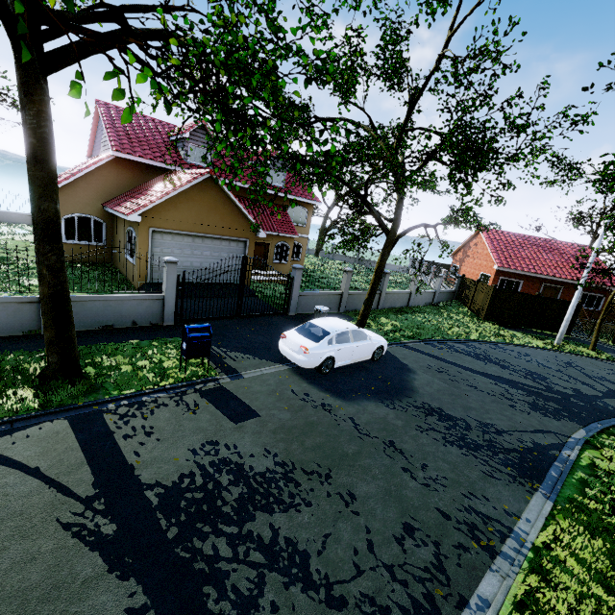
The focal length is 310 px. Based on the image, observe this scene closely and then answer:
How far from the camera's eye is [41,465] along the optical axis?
5105 millimetres

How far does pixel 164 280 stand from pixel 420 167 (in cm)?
1183

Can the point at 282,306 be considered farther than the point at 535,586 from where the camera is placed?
Yes

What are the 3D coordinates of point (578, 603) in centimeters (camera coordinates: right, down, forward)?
(386, 421, 437)

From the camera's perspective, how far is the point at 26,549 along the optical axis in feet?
12.9

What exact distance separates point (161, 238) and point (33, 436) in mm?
10725

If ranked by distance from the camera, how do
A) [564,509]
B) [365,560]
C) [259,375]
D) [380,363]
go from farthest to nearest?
[380,363] → [259,375] → [564,509] → [365,560]

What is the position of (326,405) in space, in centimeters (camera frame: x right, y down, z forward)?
(51, 264, 831)

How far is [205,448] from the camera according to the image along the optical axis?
6082 millimetres

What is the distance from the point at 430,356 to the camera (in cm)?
1345

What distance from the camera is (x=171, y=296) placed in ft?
36.7

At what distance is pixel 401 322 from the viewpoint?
17.4 m

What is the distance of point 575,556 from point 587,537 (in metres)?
0.93

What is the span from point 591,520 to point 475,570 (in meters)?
3.15

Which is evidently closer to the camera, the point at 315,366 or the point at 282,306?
the point at 315,366

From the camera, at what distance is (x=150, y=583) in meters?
3.80

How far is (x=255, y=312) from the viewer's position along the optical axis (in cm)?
1459

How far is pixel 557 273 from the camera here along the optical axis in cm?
2588

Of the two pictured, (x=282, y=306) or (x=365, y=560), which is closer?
(x=365, y=560)

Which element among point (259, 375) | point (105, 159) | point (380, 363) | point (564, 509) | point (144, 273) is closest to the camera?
point (564, 509)

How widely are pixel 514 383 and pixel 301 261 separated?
1968 cm

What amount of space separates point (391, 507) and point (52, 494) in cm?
549

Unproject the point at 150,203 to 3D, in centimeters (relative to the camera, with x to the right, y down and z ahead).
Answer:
(-689, -457, 1348)
